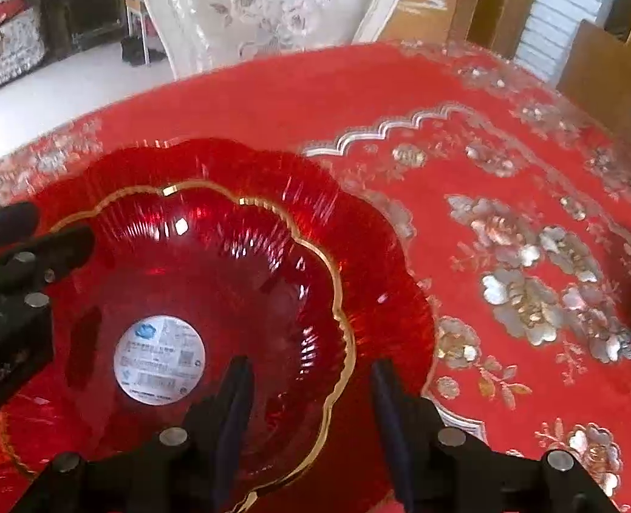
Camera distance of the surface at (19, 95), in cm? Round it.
179 cm

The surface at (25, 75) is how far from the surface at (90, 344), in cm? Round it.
318 cm

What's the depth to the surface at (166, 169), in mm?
178 mm

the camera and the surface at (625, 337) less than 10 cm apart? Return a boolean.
false

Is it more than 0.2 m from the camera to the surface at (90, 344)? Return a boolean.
false

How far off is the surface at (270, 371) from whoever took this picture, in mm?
151 mm

